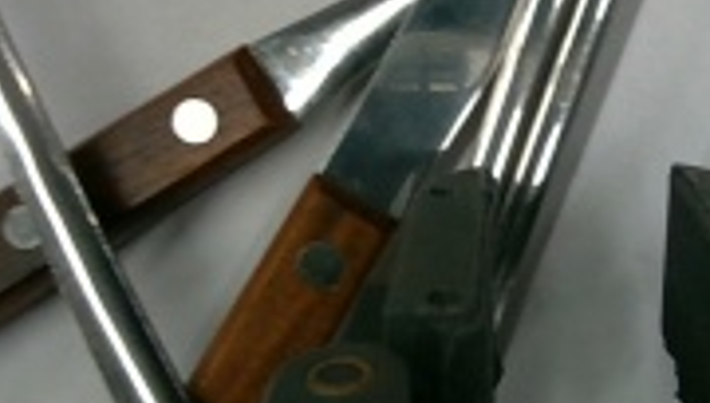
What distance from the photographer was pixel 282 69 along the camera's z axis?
12.0 centimetres

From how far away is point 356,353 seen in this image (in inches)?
2.95

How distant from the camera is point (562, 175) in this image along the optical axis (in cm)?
11.6

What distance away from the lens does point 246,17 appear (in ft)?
0.417

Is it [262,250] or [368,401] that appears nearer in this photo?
[368,401]

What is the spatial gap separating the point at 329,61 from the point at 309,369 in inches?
2.20

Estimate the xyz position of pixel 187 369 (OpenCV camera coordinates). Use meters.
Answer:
(-0.023, 0.023, 0.127)

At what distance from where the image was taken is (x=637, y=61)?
114 millimetres

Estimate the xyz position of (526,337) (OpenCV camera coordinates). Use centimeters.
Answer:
(2.4, 1.9, 11.7)

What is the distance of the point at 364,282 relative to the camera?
0.103 meters

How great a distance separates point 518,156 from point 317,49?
3.2cm

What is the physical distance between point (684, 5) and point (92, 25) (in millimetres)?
85

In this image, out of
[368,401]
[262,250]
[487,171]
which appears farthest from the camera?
[262,250]

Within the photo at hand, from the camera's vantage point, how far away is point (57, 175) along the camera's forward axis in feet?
0.382

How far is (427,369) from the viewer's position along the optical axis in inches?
2.81

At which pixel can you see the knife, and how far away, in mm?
[455, 77], 114 mm

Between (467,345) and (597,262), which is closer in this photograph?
(467,345)

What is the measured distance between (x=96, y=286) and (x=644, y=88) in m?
0.076
